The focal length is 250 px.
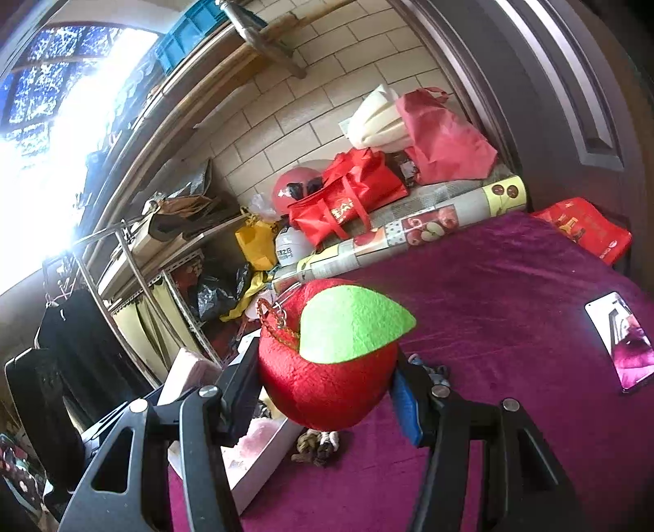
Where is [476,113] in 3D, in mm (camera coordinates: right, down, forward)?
(557, -597, 650)

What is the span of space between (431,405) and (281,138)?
127.6cm

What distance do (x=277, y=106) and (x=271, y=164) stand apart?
312mm

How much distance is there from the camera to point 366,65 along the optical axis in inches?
32.98

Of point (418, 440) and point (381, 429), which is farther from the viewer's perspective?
point (381, 429)

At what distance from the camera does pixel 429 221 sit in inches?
25.65

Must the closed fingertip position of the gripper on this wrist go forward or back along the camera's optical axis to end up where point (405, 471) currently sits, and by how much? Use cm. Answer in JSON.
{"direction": "forward", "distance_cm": 6.0}

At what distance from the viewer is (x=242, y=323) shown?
1.191 metres

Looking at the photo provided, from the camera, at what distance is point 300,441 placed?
0.867 feet

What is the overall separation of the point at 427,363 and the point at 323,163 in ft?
2.953

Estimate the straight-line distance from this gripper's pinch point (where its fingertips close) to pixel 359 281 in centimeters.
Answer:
55.8

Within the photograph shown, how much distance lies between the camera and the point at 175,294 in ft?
3.555

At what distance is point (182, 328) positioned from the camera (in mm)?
1119

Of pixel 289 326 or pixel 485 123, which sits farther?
pixel 485 123

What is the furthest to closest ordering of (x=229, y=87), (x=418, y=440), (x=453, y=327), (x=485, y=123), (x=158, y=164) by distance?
(x=158, y=164) → (x=229, y=87) → (x=485, y=123) → (x=453, y=327) → (x=418, y=440)

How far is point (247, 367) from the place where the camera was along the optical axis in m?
0.091

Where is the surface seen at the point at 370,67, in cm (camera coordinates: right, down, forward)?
(21.1, -95.0, 83.8)

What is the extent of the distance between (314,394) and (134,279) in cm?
137.9

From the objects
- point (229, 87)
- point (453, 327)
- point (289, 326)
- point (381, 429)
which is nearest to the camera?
point (289, 326)

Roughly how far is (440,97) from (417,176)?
38.3cm

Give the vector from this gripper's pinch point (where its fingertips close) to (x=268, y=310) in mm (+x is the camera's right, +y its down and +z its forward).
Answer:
(-26, -21, -20)

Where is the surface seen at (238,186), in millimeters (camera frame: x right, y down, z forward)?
(-466, -488, 1256)

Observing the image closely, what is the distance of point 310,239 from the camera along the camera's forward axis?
35.72 inches

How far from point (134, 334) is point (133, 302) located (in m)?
0.303

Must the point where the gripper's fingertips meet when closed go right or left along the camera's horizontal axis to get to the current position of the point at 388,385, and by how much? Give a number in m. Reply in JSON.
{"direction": "right", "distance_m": 0.025}

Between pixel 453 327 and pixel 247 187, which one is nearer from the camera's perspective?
pixel 453 327

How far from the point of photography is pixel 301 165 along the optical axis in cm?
99.8
